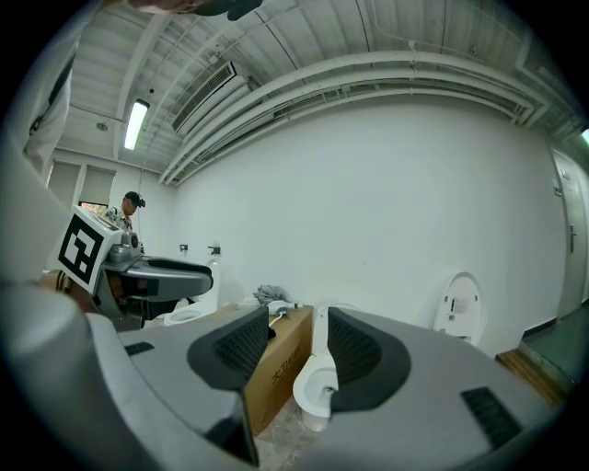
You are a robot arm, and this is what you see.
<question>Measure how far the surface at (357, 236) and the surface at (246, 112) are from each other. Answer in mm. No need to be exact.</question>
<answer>1703 millimetres</answer>
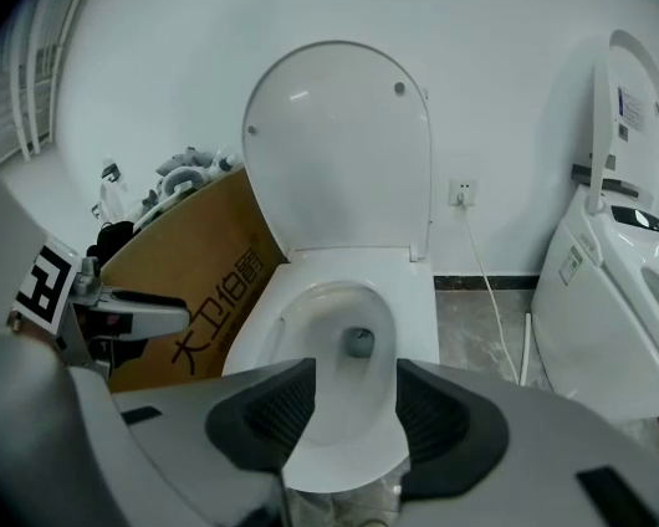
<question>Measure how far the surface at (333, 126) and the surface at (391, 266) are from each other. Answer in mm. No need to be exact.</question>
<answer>274 millimetres</answer>
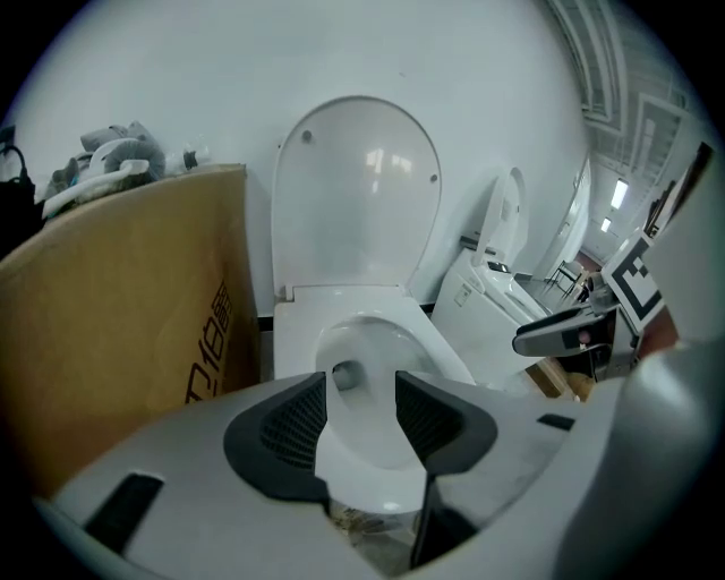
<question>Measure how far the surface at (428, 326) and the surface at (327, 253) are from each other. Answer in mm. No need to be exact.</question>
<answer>288 millimetres</answer>
